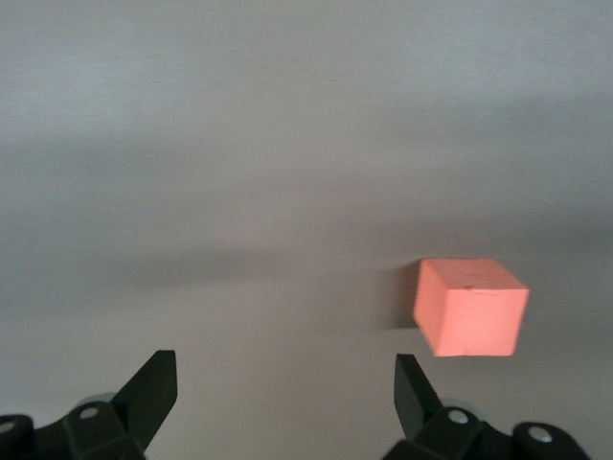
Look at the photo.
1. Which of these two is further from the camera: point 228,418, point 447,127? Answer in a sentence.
Point 228,418 is further away.
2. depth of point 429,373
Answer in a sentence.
It's 0.365 m away.
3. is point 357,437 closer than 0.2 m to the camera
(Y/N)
N
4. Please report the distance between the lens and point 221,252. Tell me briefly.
0.321 m, roughly.
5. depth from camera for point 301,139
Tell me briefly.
Depth: 0.289 m.
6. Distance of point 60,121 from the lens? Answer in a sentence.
That's 0.283 m.
